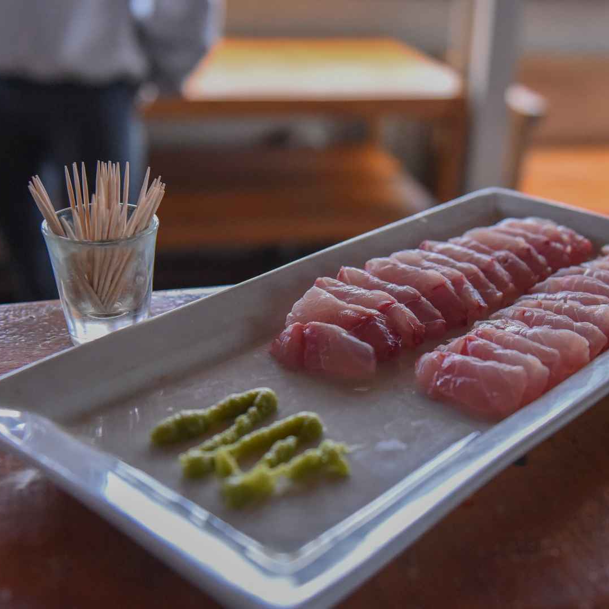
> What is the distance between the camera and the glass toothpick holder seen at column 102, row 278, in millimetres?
Looks like 516 millimetres.
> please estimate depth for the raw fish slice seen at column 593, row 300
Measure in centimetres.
55.2 centimetres or so.
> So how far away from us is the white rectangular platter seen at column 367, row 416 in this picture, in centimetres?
It's 48.9 centimetres away.
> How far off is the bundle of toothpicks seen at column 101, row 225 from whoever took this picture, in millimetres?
The camera is 517 millimetres from the bundle of toothpicks seen at column 101, row 225.
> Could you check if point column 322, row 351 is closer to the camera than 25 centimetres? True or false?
false
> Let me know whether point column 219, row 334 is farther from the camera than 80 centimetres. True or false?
false
